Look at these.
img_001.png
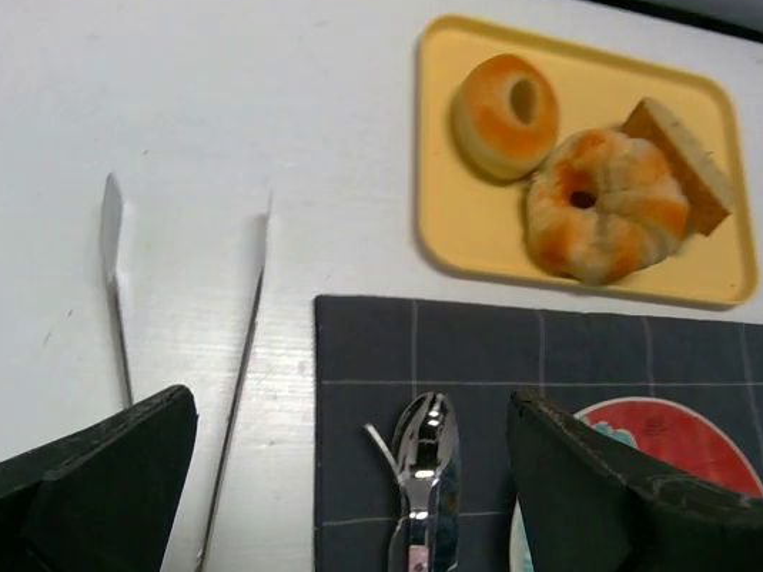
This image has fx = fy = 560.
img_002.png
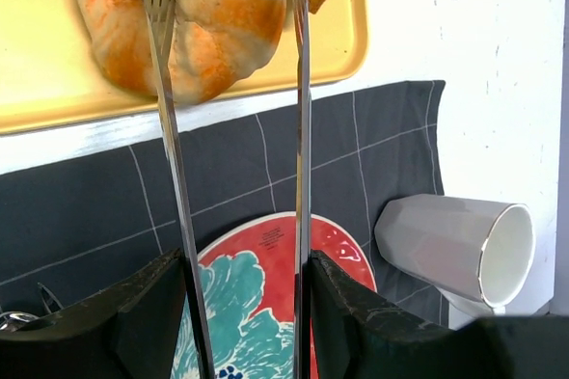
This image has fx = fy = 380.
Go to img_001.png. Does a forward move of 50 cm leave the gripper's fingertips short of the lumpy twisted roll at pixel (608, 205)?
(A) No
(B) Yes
A
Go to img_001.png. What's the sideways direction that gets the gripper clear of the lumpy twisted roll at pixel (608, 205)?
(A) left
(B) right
A
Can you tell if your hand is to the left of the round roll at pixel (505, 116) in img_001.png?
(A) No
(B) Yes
B
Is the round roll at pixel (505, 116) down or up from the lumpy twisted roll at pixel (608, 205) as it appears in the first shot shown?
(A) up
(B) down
A
